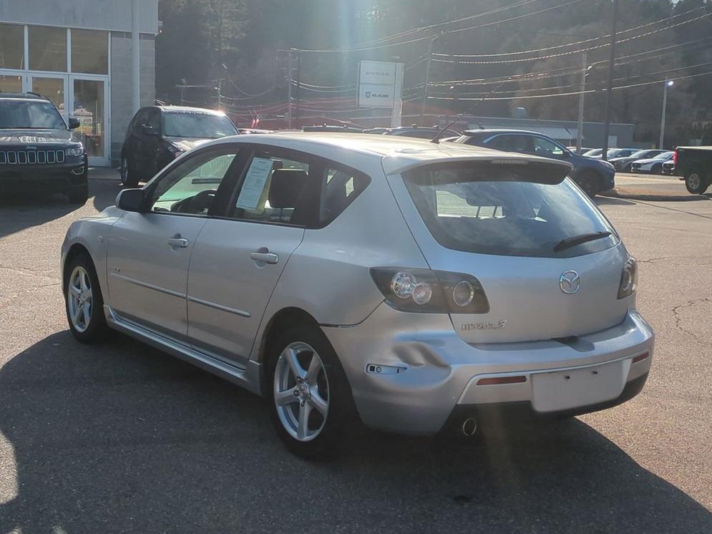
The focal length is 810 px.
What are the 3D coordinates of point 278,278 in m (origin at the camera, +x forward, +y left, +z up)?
(3.93, 0.38, -0.06)

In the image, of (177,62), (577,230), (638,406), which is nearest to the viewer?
(577,230)

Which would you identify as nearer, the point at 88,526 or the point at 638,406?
the point at 88,526

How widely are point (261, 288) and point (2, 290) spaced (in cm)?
437

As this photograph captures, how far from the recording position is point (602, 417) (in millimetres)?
4659

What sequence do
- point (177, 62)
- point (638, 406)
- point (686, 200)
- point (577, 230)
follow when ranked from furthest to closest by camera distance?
point (177, 62) → point (686, 200) → point (638, 406) → point (577, 230)

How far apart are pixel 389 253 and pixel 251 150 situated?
1.43 meters

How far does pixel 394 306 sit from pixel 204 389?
6.60 feet

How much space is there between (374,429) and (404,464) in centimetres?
47

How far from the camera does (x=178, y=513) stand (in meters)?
3.35

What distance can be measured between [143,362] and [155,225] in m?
1.06

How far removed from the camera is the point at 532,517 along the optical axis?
11.2 ft

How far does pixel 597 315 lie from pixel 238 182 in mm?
2086

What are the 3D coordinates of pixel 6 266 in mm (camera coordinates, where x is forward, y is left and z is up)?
(8526, 3700, 4)

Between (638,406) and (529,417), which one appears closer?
(529,417)

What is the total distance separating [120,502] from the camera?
343 centimetres

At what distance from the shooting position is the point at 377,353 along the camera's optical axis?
3438mm

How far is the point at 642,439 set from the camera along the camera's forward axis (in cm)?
434

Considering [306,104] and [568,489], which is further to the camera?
[306,104]

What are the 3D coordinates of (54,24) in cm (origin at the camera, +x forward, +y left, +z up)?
(2167, 810, 652)

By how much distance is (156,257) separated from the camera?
489 centimetres

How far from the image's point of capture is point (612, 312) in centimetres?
388

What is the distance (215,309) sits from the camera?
4.39m
